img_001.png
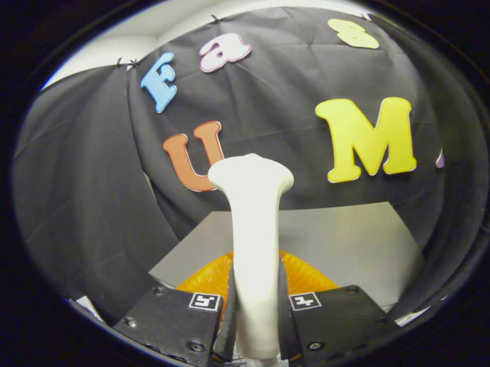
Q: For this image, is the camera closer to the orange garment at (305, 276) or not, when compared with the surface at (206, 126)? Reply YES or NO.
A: YES
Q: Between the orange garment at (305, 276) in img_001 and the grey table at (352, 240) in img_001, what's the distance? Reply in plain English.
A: A string stretched from the orange garment at (305, 276) in img_001 to the grey table at (352, 240) in img_001 would measure 21.2cm.
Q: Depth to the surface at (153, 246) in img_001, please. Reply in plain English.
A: From the lens, the surface at (153, 246) in img_001 is about 68.5cm away.
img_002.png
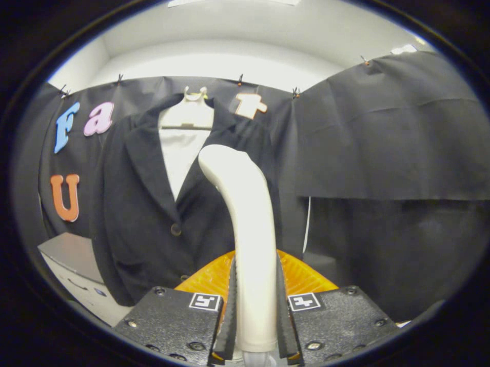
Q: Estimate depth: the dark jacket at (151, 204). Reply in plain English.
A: The z-distance from the camera to the dark jacket at (151, 204) is 27.9cm.
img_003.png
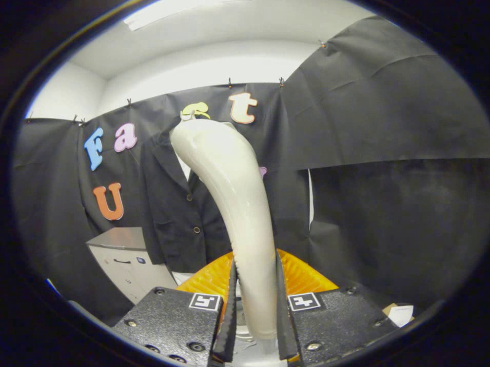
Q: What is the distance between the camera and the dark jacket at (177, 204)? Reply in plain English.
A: The scene depth at the dark jacket at (177, 204) is 54.8cm.
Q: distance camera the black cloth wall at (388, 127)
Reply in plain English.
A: The depth of the black cloth wall at (388, 127) is 34.1cm.
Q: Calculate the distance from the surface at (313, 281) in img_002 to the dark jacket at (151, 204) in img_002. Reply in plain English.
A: The dark jacket at (151, 204) in img_002 lies at a distance from the surface at (313, 281) in img_002 of about 29.8cm.
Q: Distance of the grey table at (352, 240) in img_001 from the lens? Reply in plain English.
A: Looking through the camera, the grey table at (352, 240) in img_001 is about 22.9cm away.
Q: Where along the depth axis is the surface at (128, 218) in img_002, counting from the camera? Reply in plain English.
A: The z-distance from the camera to the surface at (128, 218) in img_002 is 25.7cm.
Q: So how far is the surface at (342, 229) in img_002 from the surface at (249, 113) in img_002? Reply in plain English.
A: A straight line from the surface at (342, 229) in img_002 to the surface at (249, 113) in img_002 would be 89.9cm long.
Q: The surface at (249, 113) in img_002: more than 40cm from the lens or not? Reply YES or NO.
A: YES
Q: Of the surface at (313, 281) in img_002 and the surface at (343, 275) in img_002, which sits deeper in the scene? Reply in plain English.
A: As for the surface at (313, 281) in img_002 and the surface at (343, 275) in img_002, the farther away is the surface at (343, 275) in img_002.
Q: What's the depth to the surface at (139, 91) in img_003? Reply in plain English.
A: The camera sees the surface at (139, 91) in img_003 at a depth of 102.3cm.
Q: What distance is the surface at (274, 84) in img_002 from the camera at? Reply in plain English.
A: The camera is separated from the surface at (274, 84) in img_002 by 96.6cm.
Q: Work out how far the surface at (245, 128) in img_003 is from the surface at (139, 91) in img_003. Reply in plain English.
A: The straight-line distance between the surface at (245, 128) in img_003 and the surface at (139, 91) in img_003 is 111.0cm.
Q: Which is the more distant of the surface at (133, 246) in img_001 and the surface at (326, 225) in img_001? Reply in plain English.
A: Between the surface at (133, 246) in img_001 and the surface at (326, 225) in img_001, the greater distance from the camera belongs to the surface at (133, 246) in img_001.
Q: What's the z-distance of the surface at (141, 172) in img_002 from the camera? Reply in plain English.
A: The surface at (141, 172) in img_002 is at a depth of 27.7cm.
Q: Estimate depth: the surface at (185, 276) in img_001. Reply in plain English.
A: The z-distance from the camera to the surface at (185, 276) in img_001 is 23.2cm.
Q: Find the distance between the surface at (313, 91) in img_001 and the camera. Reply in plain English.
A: The surface at (313, 91) in img_001 is at a depth of 38.5cm.
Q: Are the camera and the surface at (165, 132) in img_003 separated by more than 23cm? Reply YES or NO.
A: YES
